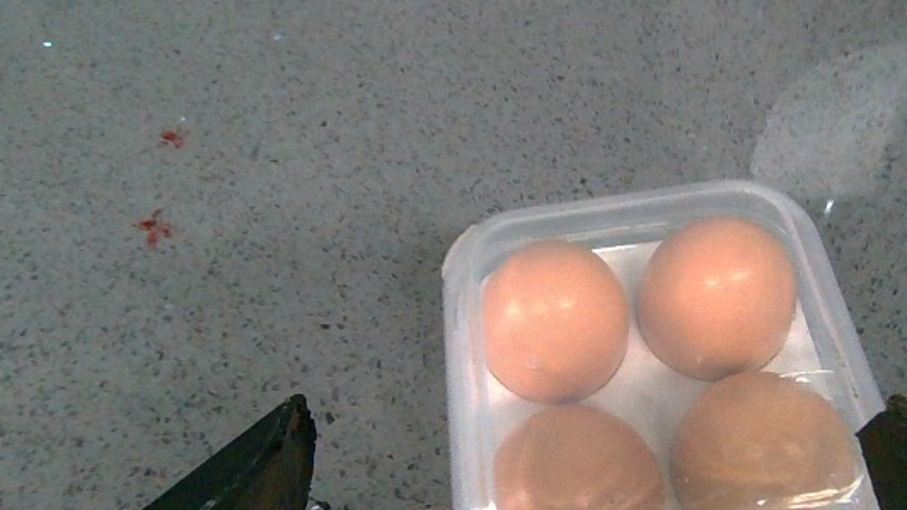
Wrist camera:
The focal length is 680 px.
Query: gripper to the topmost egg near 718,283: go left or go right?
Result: right
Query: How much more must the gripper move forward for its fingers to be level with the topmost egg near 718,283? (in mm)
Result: 67
